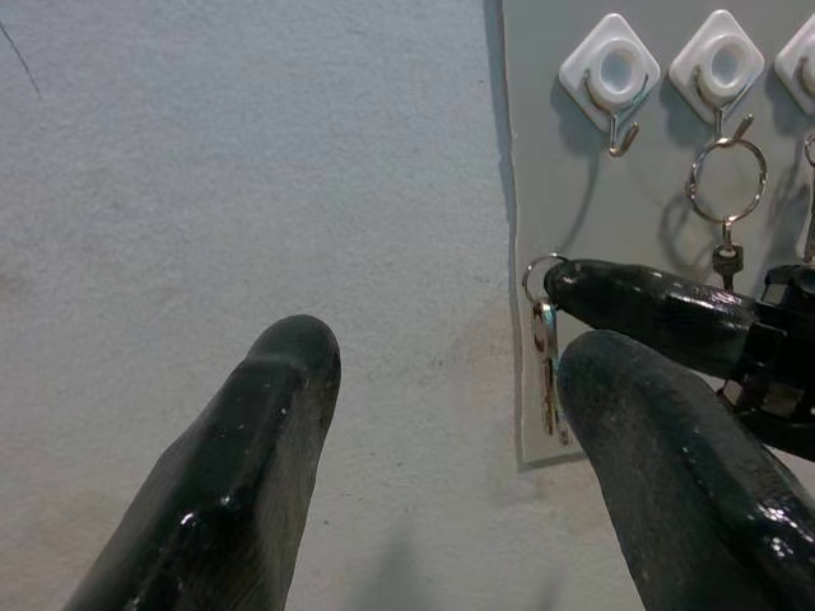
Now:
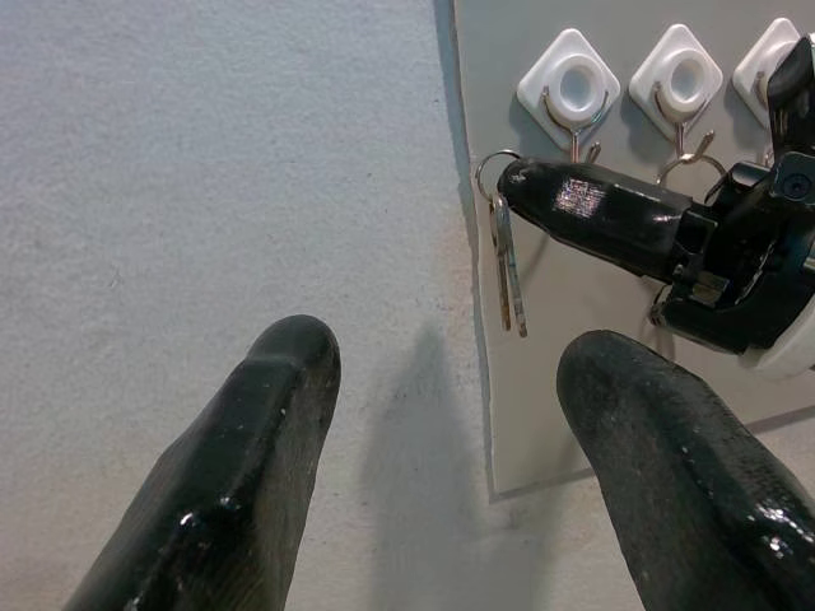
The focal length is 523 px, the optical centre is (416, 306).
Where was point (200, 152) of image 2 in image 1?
[262, 124]
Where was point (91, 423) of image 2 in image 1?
[154, 372]
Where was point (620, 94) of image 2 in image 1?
[660, 78]
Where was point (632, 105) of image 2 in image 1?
[671, 88]
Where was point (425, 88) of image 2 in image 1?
[471, 69]
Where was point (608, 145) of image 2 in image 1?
[645, 127]
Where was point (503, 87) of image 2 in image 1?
[545, 69]
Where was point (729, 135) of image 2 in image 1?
[768, 120]
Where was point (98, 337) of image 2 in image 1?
[164, 293]
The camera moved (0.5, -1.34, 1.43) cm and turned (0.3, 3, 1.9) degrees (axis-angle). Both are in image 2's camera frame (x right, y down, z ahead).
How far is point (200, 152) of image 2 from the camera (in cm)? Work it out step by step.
Same point in image 1: (262, 124)
Lens distortion: small
Without the rotation = (262, 124) rotated by (-0.3, -3, -1.9) degrees = (226, 130)
Parallax in x = 226 − 200 = 26 px
Pixels from centre = 226 − 416 = -190 px
Depth = (focal length × move right − pixels from centre × move ahead) ÷ parallax = (523 × 0.5 − (-190) × 1.43) ÷ 26 = (261.5 − (-271.7)) ÷ 26 = 533.2 ÷ 26 = 20.5 cm
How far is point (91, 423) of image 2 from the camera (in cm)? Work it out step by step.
Same point in image 1: (154, 372)
Lens distortion: small
Without the rotation = (154, 372) rotated by (-0.3, -3, -1.9) degrees = (121, 386)
Parallax in y = 386 − 423 = -37 px
Pixels from centre = 386 − 306 = 80 px
Depth = (focal length × move down − pixels from centre × move ahead) ÷ parallax = (523 × (-1.34) − 80 × 1.43) ÷ (-37) = (-700.82 − 114.4) ÷ (-37) = -815.22 ÷ (-37) = 22.0 cm
